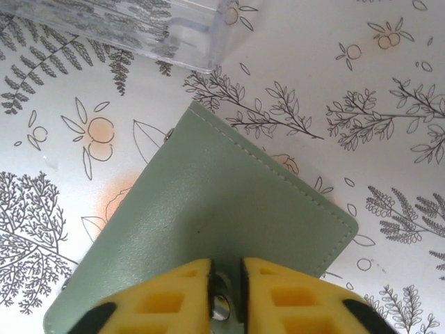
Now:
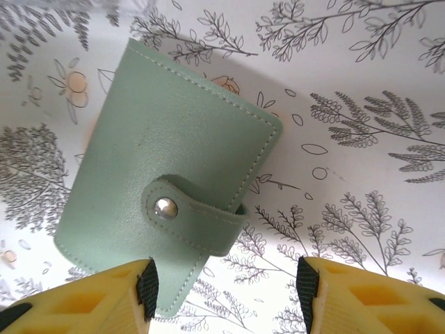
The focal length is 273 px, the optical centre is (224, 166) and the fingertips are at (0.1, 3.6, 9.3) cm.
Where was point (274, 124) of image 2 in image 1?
[350, 226]
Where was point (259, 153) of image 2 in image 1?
[330, 252]
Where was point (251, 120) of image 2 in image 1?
[328, 219]
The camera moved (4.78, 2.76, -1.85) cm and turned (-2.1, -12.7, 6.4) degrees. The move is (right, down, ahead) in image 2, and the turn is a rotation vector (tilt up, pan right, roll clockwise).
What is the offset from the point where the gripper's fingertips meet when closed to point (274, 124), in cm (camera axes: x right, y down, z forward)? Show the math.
Same point in image 1: (350, 226)
Lens distortion: small
With the camera's turn undone = (350, 226) rotated by (2.1, 12.7, -6.4) degrees = (439, 203)
Shift in x = 439 - 274 = 165 px
Pixels from centre = 439 - 224 = 215 px
Depth = (focal length * move right - pixels from centre * move ahead) / shift = (273 * 4.78 - 215 * (-1.85)) / 165 = (1304.94 - (-397.75)) / 165 = 1702.69 / 165 = 10.3 cm
Right of the camera = (x - centre x) * depth / focal length = (274 - 224) * 10.3 / 273 = 1.9 cm
Down from the camera = (y - centre y) * depth / focal length = (124 - 166) * 10.3 / 273 = -1.6 cm
From the fingertips = (right, down, depth) - fingertips = (1.9, -1.6, 10.3) - (0.1, 3.6, 9.3) = (1.8, -5.2, 1.0) cm
Between the fingers? no
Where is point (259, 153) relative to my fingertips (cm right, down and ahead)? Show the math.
Same point in image 1: (330, 252)
Lens distortion: small
With the camera's turn undone = (330, 252) rotated by (2.1, 12.7, -6.4) degrees = (416, 234)
Shift in x = 416 - 259 = 157 px
Pixels from centre = 416 - 224 = 192 px
Depth = (focal length * move right - pixels from centre * move ahead) / shift = (273 * 4.78 - 192 * (-1.85)) / 157 = (1304.94 - (-355.2)) / 157 = 1660.14 / 157 = 10.6 cm
Right of the camera = (x - centre x) * depth / focal length = (259 - 224) * 10.6 / 273 = 1.4 cm
Down from the camera = (y - centre y) * depth / focal length = (153 - 166) * 10.6 / 273 = -0.5 cm
From the fingertips = (right, down, depth) - fingertips = (1.4, -0.5, 10.6) - (0.1, 3.6, 9.3) = (1.3, -4.1, 1.3) cm
Between the fingers? no
